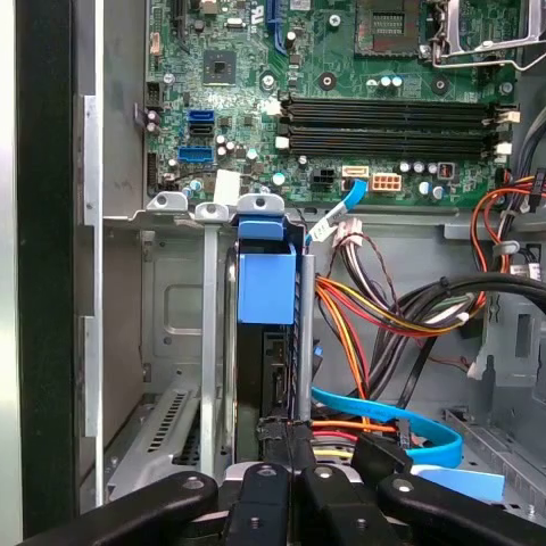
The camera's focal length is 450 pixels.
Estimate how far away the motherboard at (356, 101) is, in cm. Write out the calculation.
Real span ≈ 23.5 cm
Edge pixels: (146, 99), (512, 104)
Span in pixels = √((512 − 146)² + (104 − 99)²) = 366 px
Distance = focal length × real span ÷ span in pixels = 450 × 23.5 ÷ 366 = 28.9 cm
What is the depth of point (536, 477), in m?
0.237
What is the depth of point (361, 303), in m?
0.250
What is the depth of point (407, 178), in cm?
30.0
